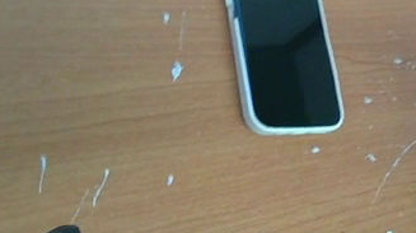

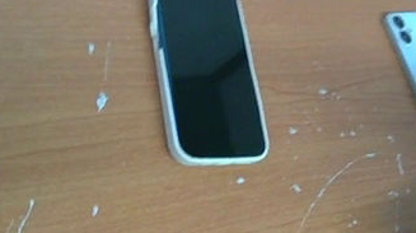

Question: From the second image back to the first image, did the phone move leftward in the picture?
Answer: No

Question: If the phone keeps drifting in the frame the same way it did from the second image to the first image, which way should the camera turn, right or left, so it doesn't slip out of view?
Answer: Right

